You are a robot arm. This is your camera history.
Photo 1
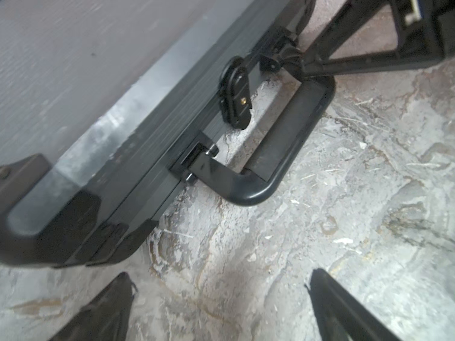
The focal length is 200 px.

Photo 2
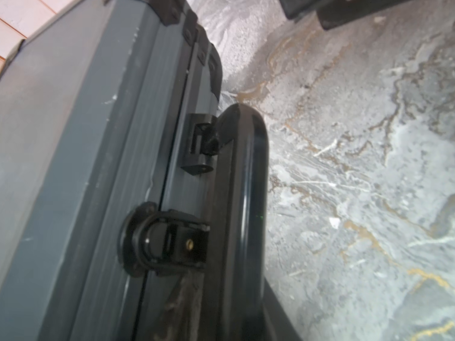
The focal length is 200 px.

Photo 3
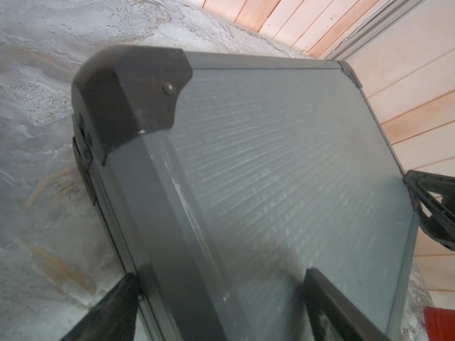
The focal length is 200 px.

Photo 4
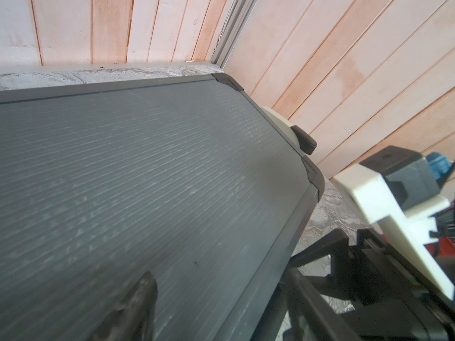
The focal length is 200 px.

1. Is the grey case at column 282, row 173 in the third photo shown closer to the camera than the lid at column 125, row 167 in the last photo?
yes
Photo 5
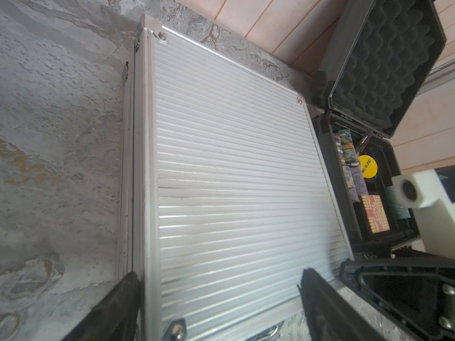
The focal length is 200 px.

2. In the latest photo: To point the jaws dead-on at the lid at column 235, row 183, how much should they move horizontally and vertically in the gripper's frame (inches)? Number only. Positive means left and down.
(-0.4, -0.5)
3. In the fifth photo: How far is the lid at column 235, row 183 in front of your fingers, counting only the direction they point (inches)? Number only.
2.4
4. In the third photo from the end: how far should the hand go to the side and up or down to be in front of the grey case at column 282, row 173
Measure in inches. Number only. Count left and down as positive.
(-1.3, -1.3)
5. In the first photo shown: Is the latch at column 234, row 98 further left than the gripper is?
no
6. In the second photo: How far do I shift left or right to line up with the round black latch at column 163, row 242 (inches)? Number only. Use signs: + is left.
+1.0
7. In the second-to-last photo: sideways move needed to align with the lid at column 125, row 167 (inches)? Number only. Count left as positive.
+2.5
